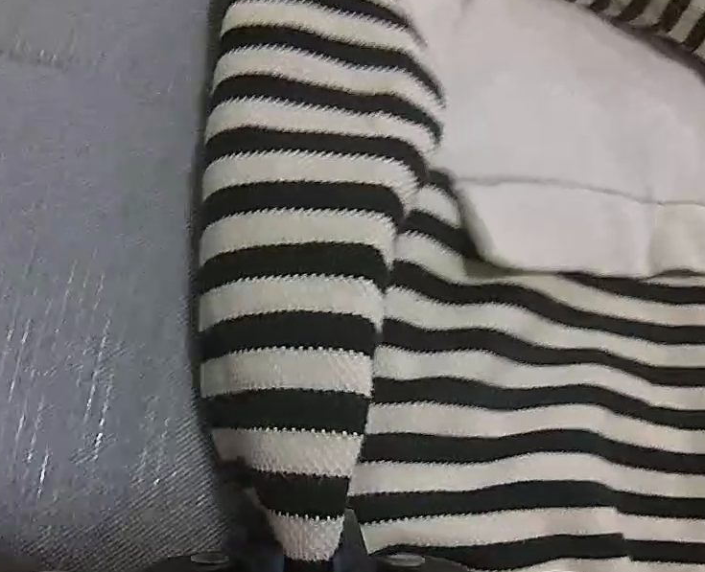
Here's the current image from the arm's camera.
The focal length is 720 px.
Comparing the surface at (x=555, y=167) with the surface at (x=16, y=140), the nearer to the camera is the surface at (x=16, y=140).
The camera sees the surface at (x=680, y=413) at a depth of 0.220 m.
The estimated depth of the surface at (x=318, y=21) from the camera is 0.181 m.
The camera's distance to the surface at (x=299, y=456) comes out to 0.151 m.
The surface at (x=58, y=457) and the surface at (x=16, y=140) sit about 0.092 m from each other.
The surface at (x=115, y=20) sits 0.209 m from the camera.
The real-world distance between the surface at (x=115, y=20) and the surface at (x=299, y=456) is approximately 0.150 m.
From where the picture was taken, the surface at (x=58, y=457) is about 0.169 m away.
